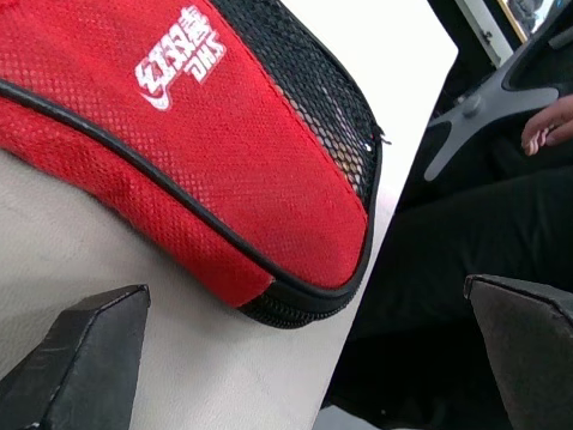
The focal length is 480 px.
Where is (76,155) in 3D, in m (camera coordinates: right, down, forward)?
(-0.045, -0.013, 0.100)

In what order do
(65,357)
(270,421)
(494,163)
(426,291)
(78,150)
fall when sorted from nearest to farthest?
(65,357) < (78,150) < (270,421) < (426,291) < (494,163)

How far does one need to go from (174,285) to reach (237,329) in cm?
2.4

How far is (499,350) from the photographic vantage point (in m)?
0.093

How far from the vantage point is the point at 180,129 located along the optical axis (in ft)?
0.384

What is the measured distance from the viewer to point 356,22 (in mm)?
296

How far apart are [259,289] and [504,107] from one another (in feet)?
2.579

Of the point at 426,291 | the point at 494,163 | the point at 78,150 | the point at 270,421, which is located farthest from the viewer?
the point at 494,163

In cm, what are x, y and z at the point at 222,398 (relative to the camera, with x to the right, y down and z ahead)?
(-1.7, 4.8, 11.9)

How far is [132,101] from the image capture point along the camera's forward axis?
0.109 m

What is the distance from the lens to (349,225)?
159 mm

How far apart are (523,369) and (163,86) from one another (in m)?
0.101

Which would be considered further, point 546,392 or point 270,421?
point 270,421

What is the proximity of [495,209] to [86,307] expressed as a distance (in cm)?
50.5

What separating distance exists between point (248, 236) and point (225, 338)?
0.098 ft

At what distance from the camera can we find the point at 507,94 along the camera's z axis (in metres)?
0.798

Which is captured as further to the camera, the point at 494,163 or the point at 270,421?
the point at 494,163

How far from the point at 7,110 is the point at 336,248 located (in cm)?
9.8

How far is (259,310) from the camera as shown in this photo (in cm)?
13.0

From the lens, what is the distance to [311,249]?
5.57 inches

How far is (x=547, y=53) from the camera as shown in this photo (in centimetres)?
79.2

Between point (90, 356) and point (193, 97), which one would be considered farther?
point (193, 97)

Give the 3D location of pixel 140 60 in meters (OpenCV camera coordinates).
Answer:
(-0.036, -0.038, 0.116)
